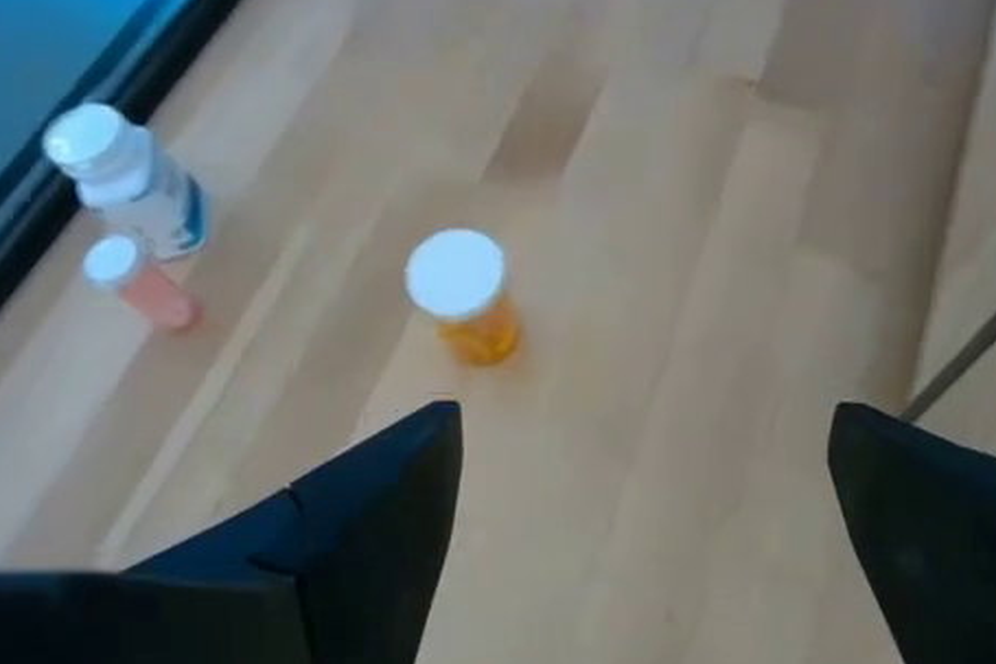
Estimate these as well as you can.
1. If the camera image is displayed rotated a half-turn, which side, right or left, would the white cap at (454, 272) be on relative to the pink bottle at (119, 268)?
left
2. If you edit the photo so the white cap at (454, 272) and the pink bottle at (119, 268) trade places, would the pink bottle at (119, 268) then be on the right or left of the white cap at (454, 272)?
right
